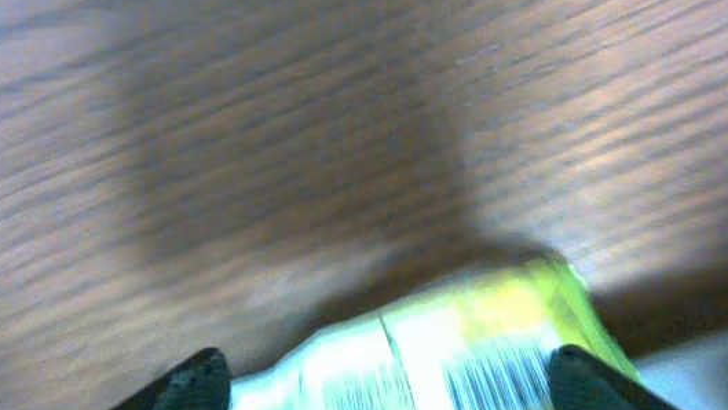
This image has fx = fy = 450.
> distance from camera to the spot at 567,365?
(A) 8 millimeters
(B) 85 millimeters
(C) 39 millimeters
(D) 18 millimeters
B
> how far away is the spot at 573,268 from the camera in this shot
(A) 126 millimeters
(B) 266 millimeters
A
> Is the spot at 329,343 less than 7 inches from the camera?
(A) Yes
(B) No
A
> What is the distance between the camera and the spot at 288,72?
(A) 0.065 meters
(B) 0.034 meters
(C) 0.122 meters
C
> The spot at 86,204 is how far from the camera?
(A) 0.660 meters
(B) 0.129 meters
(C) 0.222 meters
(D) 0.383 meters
B
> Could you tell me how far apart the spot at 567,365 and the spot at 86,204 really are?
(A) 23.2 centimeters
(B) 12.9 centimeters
B
